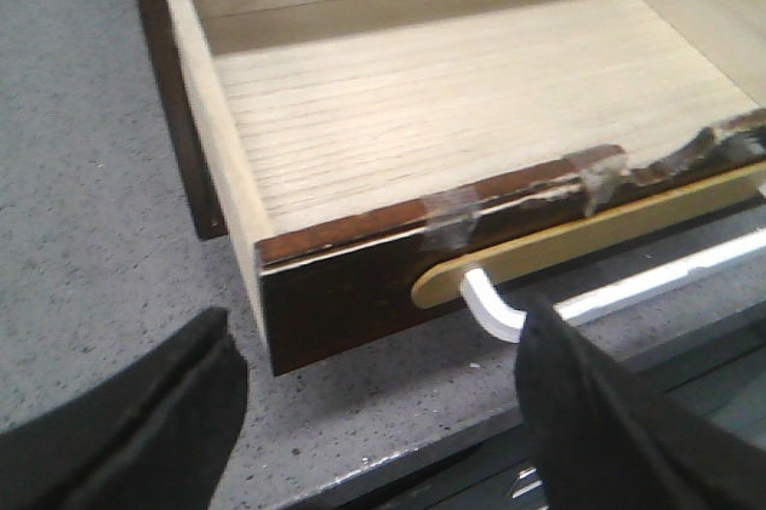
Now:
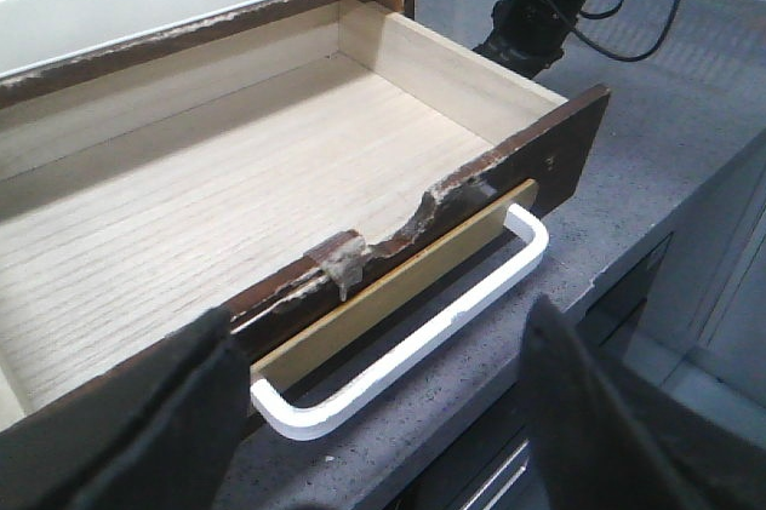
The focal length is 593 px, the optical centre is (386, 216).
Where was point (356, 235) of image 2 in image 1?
[622, 152]
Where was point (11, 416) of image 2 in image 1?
[262, 228]
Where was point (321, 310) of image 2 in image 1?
[555, 220]
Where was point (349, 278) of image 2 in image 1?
[601, 194]
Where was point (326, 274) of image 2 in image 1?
[581, 183]
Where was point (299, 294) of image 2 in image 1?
[548, 196]
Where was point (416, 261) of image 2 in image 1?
[663, 199]
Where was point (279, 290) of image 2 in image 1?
[534, 185]
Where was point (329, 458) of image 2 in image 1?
[477, 364]
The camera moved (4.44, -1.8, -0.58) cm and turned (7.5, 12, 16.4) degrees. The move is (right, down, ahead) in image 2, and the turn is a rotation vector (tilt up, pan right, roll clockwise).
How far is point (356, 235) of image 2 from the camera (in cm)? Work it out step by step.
Match in image 1: (622, 152)
Lens distortion: small
Without the rotation = (622, 152) rotated by (-7.5, -12, -16.4) degrees = (472, 188)
Shift in x = 472 - 356 = 116 px
Pixels from centre = 472 - 386 = 86 px
Depth = (focal length × move right - pixels from centre × move ahead) / shift = (593 × 4.44 - 86 × (-0.58)) / 116 = (2632.92 - (-49.88)) / 116 = 2682.8 / 116 = 23.1 cm
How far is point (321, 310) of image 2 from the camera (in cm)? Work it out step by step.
Match in image 1: (555, 220)
Lens distortion: small
Without the rotation = (555, 220) rotated by (-7.5, -12, -16.4) degrees = (434, 267)
Shift in x = 434 - 321 = 113 px
Pixels from centre = 434 - 386 = 48 px
Depth = (focal length × move right - pixels from centre × move ahead) / shift = (593 × 4.44 - 48 × (-0.58)) / 113 = (2632.92 - (-27.84)) / 113 = 2660.76 / 113 = 23.5 cm
